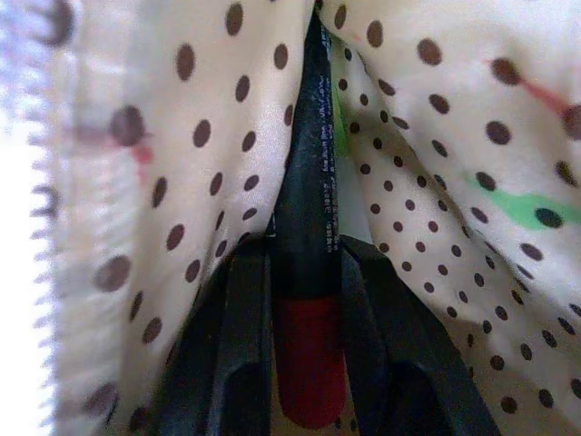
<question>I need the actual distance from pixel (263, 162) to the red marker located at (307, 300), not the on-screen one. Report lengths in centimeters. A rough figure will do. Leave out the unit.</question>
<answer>3</answer>
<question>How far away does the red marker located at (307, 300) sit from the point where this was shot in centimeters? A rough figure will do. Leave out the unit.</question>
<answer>9</answer>
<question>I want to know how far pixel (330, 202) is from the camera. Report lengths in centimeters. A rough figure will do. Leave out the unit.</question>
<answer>9</answer>
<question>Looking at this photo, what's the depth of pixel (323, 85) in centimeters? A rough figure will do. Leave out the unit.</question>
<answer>8</answer>
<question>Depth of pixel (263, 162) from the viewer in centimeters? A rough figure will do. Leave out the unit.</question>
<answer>8</answer>
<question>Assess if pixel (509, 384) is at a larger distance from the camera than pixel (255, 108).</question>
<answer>Yes.</answer>
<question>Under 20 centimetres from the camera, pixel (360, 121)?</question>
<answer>Yes.</answer>
